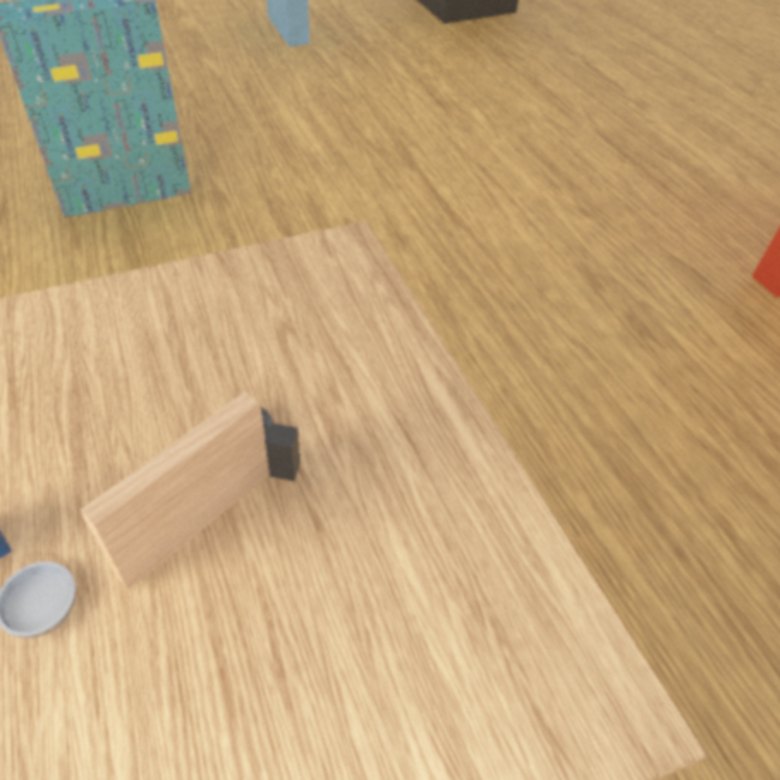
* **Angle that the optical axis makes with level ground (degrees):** 49
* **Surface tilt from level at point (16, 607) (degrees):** 1
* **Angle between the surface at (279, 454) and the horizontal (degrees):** 90
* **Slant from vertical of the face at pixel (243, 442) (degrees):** 0
